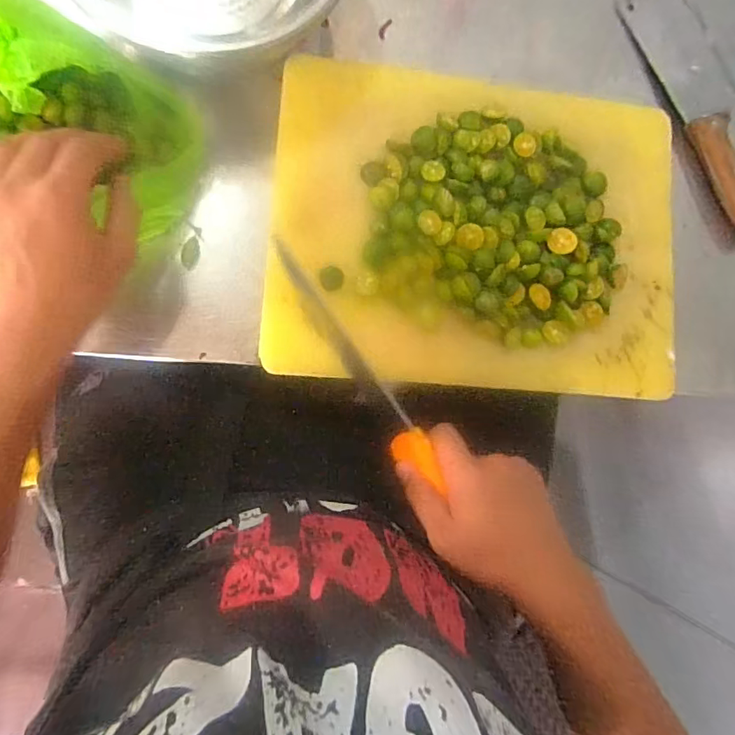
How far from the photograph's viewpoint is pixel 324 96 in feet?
1.49

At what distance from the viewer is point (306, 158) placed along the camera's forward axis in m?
0.46

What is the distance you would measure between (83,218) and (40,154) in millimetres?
45

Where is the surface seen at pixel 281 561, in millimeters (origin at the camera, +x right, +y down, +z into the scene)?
(-54, 116, 323)

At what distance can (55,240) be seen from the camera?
11.61 inches

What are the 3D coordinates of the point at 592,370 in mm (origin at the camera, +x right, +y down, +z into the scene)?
(211, -1, 501)

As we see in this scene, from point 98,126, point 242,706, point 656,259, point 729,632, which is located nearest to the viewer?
point 242,706

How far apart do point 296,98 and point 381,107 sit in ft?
0.27

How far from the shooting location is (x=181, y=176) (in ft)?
1.49

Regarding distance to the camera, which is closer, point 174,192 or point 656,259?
point 174,192

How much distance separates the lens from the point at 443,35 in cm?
52.0

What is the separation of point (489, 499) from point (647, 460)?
1.690 feet

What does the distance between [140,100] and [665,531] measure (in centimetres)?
83.6

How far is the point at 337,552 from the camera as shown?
35.4cm

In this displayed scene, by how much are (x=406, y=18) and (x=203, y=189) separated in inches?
11.17

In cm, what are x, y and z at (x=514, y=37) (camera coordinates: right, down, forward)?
(15.6, -35.5, 52.9)

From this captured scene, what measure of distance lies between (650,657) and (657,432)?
0.28 meters

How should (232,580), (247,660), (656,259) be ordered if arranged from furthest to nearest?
(656,259) → (232,580) → (247,660)

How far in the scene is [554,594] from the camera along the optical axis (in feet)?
1.20

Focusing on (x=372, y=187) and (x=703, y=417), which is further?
(x=703, y=417)

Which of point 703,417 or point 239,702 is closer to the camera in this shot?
point 239,702

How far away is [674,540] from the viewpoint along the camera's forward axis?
0.75 metres

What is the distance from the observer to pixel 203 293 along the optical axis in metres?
0.46
